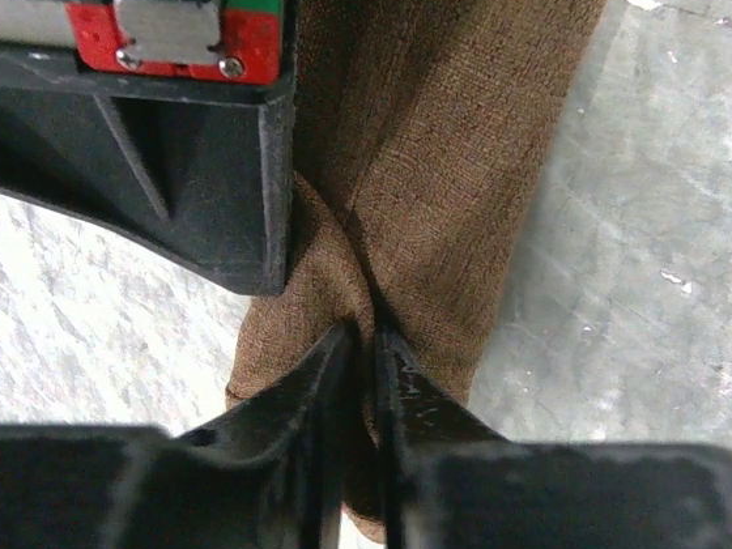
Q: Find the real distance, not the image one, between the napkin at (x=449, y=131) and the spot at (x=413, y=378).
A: My estimate is 5.2 centimeters.
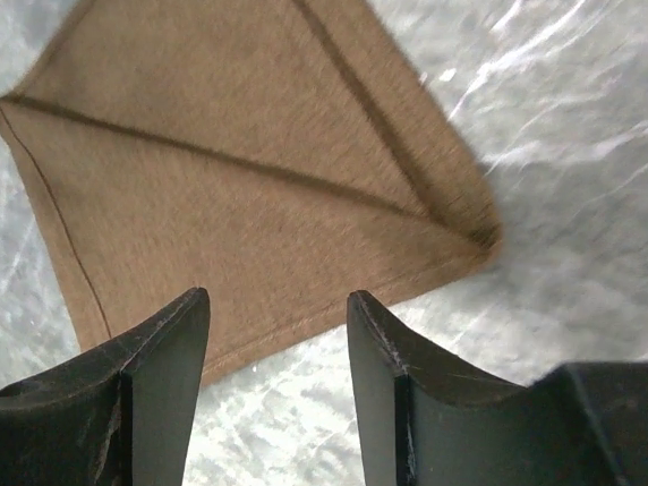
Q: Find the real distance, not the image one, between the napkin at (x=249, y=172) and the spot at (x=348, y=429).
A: My estimate is 12.9 centimeters.
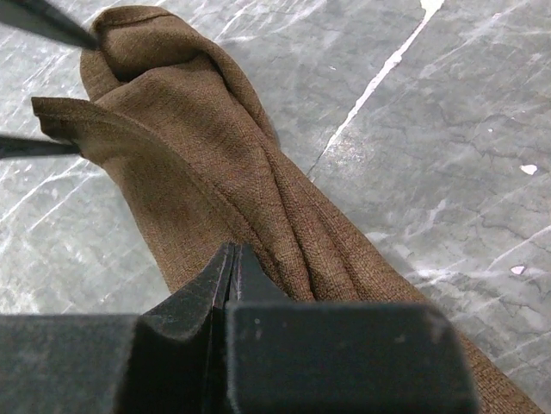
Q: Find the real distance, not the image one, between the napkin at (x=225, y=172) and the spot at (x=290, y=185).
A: My estimate is 3.1 centimeters.
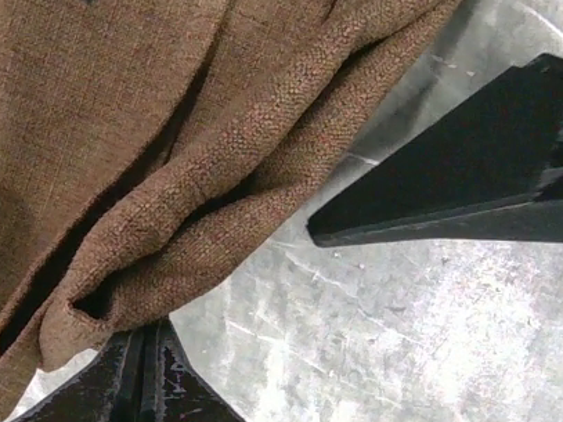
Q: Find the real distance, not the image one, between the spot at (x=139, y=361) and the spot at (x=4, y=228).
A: My estimate is 11.1 centimeters.
